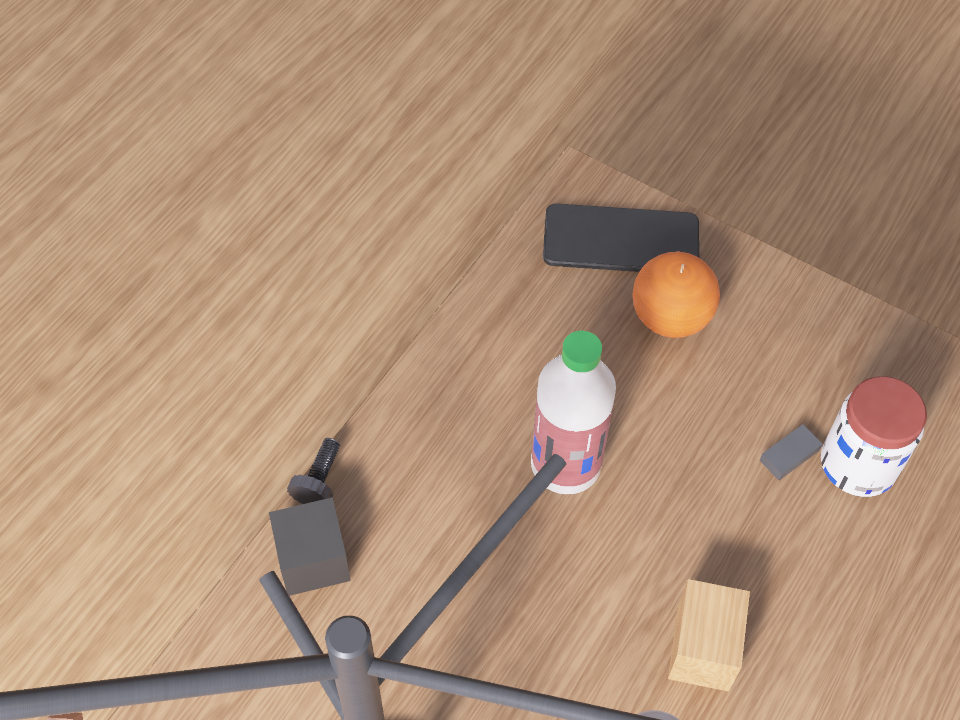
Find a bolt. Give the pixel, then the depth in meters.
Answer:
[316, 476], 1.159 meters

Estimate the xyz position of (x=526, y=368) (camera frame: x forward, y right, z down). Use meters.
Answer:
(1.249, 0.043, 0.008)

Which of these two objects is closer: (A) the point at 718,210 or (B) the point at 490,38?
(A) the point at 718,210

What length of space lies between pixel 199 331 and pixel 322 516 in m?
0.956

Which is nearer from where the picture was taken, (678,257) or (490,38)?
(678,257)

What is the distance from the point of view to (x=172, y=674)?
0.660 metres

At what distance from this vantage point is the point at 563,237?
131.8cm

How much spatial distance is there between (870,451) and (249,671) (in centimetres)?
62.4

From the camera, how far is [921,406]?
3.658 ft

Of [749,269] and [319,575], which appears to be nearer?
[319,575]

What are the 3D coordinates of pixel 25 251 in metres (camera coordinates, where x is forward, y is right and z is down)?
(2.079, -0.697, -0.166)

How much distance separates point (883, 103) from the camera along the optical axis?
2.257m

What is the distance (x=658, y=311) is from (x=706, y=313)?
0.044 m

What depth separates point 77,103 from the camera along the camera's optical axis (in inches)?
88.15

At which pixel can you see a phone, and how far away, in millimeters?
[615, 236], 1319 millimeters

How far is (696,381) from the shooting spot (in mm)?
1243

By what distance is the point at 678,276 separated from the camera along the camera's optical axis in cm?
121.5

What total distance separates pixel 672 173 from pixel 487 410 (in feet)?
3.457

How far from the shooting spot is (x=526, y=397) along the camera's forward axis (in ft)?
4.043
